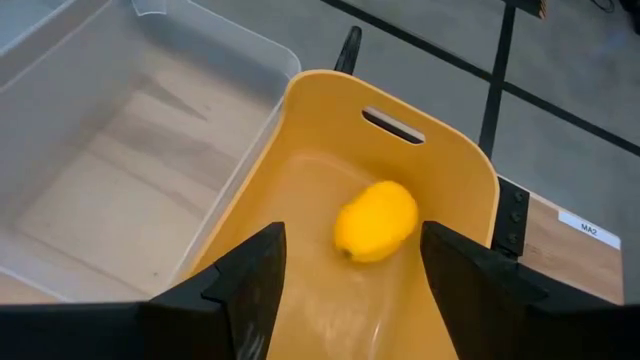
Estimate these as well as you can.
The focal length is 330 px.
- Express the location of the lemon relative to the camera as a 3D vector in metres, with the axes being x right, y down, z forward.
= (0.032, 0.025, 0.210)
